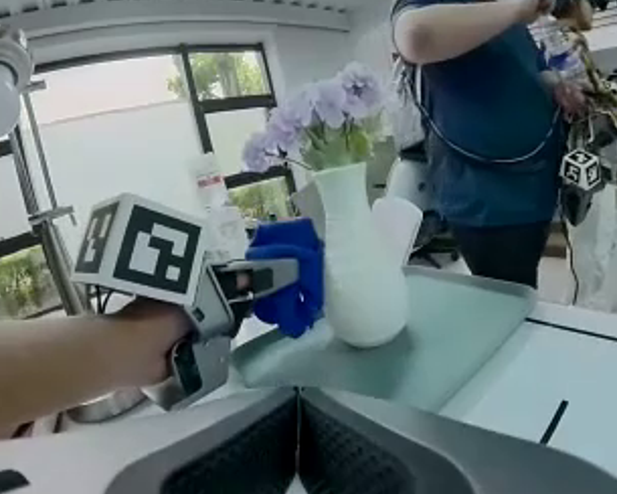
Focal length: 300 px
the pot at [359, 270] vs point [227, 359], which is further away pot at [359, 270]
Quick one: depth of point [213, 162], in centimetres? 244.6
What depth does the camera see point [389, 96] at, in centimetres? 29.2
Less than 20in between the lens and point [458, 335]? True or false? true
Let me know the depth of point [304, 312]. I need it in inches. 13.3
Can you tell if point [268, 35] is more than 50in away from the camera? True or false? true
